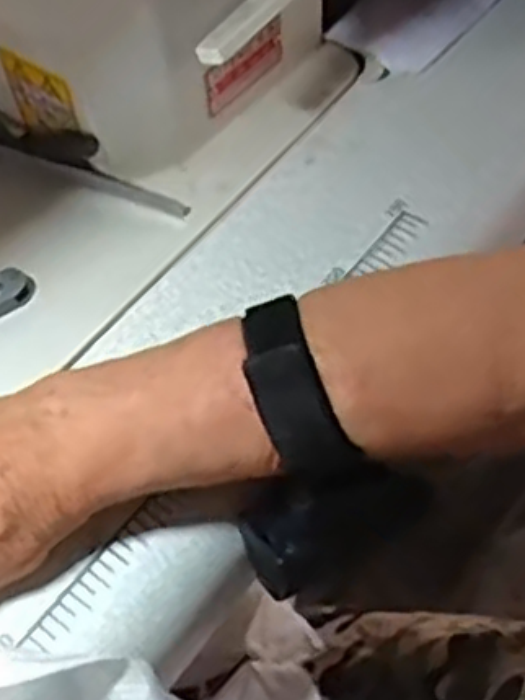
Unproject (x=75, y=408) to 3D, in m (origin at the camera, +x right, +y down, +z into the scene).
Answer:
(-0.063, 0.020, 0.339)

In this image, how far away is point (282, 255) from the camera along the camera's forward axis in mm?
434

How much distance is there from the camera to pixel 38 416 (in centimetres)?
34.0

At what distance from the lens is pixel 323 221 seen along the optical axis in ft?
1.45

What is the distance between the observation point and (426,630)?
554mm

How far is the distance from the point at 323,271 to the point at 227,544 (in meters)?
0.13

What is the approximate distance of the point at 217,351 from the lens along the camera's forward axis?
339 millimetres

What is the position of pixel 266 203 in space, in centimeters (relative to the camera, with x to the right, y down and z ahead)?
(0.2, -6.6, 45.0)

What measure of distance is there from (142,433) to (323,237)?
14.6 cm

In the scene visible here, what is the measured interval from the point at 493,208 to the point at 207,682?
34.1 cm

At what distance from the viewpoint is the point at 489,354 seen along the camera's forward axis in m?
0.32

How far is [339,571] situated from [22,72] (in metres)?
0.67

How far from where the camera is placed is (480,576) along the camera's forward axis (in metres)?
0.94

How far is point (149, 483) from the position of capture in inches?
13.34

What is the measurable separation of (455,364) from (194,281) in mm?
146

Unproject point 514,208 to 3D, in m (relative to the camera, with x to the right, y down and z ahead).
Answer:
(0.115, -0.065, 0.454)

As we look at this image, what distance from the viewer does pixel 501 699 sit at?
0.49m

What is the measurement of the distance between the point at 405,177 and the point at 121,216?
129mm
